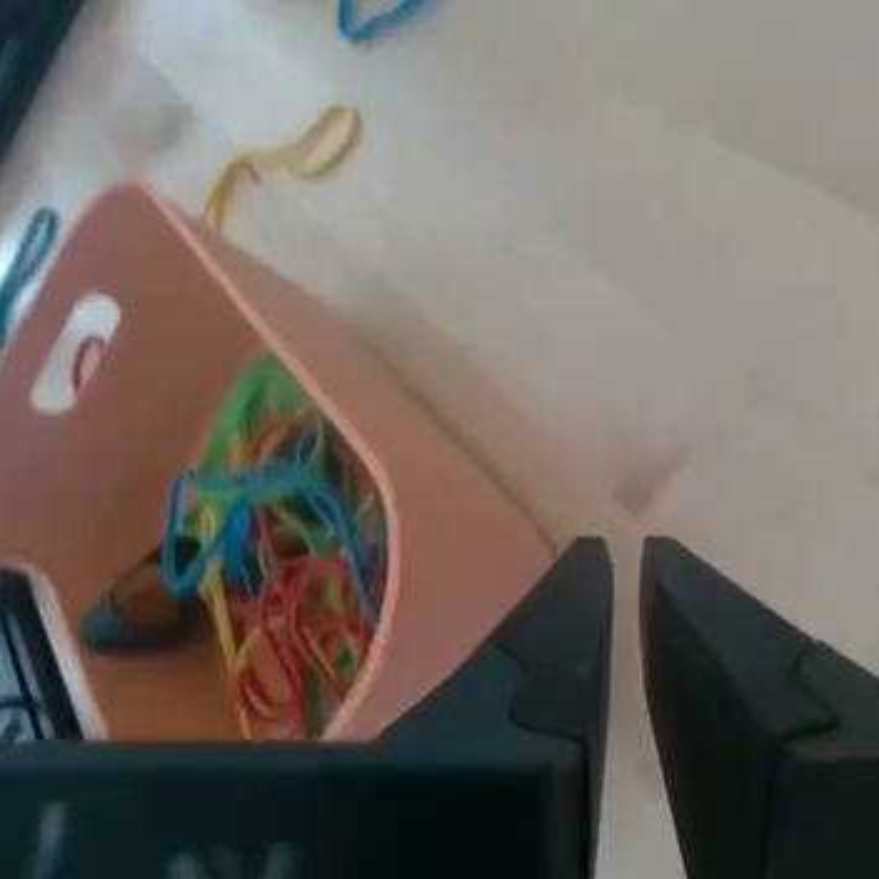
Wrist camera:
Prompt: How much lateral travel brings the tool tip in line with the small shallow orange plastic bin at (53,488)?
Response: Left 7.5 in.

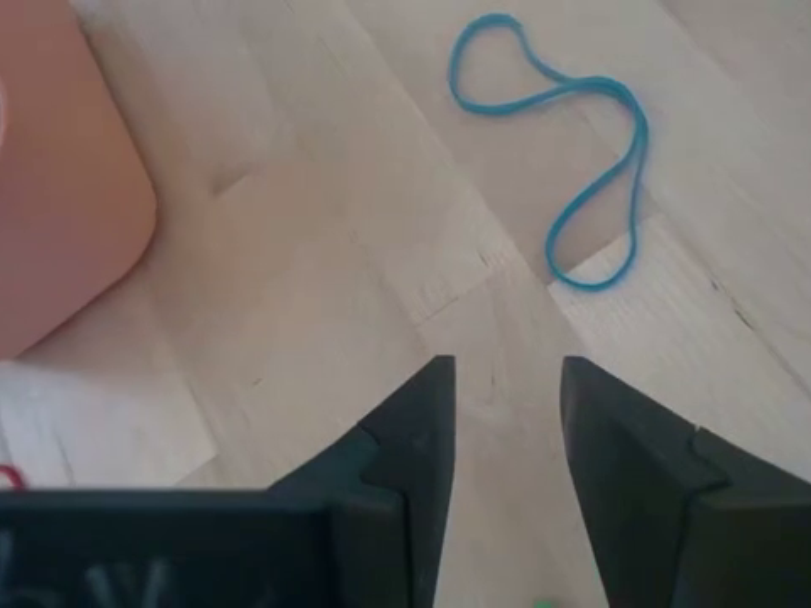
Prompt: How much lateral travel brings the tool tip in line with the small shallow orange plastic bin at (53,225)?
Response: Left 5.9 in.

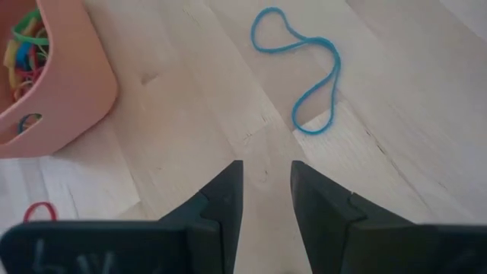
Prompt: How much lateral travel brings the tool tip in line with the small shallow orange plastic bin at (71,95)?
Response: Left 5.6 in.

